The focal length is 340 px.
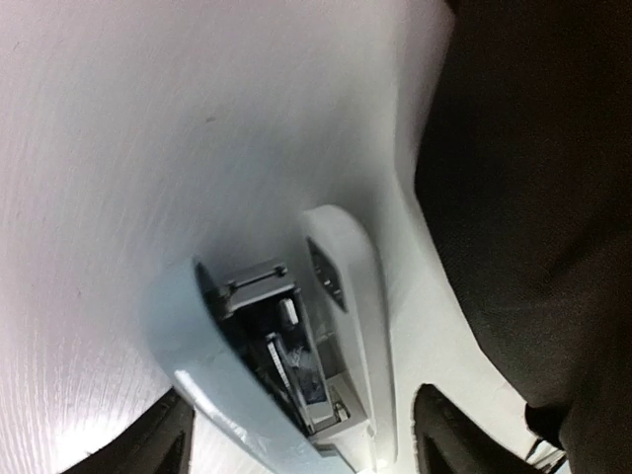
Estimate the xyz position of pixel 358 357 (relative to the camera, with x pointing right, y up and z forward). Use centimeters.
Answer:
(1.3, -3.2, 8.0)

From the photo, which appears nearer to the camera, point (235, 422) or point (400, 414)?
point (235, 422)

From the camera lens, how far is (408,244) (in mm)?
106

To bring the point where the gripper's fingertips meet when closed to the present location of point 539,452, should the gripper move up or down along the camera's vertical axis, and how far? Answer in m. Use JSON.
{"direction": "down", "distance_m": 0.299}

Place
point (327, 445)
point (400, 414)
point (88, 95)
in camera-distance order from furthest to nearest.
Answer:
1. point (400, 414)
2. point (327, 445)
3. point (88, 95)

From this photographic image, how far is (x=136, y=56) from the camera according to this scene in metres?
0.06

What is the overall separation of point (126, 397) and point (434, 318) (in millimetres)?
116

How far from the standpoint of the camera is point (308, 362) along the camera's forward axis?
76mm

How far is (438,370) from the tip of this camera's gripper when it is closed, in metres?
0.08

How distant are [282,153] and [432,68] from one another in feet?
0.17

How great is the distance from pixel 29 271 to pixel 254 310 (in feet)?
0.20

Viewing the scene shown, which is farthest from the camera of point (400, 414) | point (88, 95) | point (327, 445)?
point (400, 414)

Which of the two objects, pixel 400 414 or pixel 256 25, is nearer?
pixel 256 25

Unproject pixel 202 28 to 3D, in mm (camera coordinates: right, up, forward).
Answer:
(-24, 47, 65)

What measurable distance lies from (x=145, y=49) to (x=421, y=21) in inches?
2.98

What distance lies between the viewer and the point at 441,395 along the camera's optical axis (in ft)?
0.27

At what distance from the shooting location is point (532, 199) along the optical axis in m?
0.08

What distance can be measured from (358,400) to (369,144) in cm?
7.3

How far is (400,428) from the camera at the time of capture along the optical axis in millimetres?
148

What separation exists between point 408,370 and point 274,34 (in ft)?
0.43

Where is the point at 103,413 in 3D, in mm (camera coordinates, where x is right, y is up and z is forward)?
(-68, -61, 87)

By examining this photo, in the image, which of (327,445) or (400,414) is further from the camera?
(400,414)

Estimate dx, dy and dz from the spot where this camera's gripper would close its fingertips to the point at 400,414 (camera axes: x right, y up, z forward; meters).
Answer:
(0.045, -0.037, 0.049)

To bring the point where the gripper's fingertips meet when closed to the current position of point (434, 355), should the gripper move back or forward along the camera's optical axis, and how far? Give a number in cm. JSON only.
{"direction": "forward", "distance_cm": 4.0}

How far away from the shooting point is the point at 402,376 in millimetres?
130

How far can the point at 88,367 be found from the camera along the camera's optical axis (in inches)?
3.17

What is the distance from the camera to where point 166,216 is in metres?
0.08
